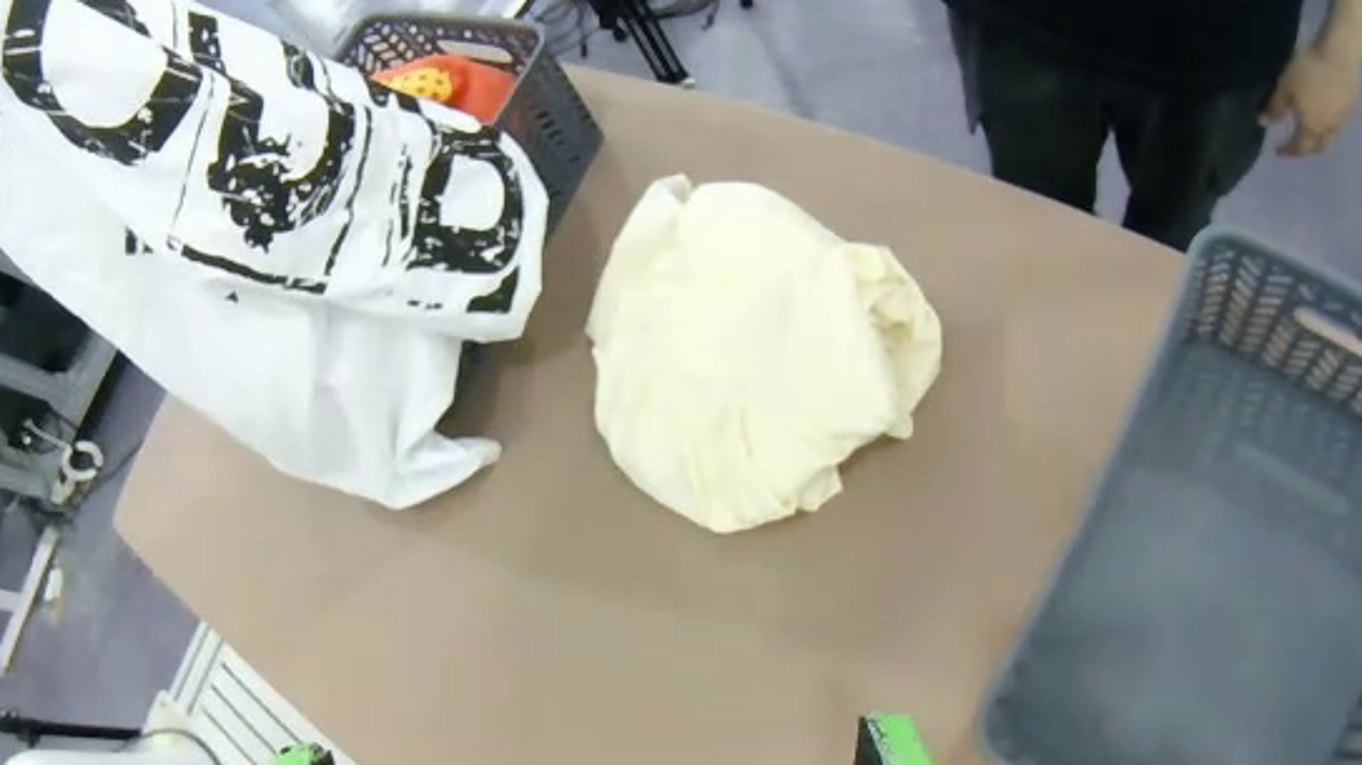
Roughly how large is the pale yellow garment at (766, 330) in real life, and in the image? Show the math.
Real span ≈ 20.5 cm
Opposite edges: (674, 511), (819, 227)
Span in pixels = √((819 − 674)² + (511 − 227)²) = 319 px
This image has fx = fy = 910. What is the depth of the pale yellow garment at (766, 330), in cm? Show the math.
Depth = focal length × real span ÷ span in pixels = 910 × 20.5 ÷ 319 = 58.5 cm
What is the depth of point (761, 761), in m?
0.552
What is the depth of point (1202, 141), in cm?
65.8
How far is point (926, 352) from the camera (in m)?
0.540
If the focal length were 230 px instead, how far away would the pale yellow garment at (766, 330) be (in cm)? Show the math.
Depth = focal length × real span ÷ span in pixels = 230 × 20.5 ÷ 319 = 14.8 cm
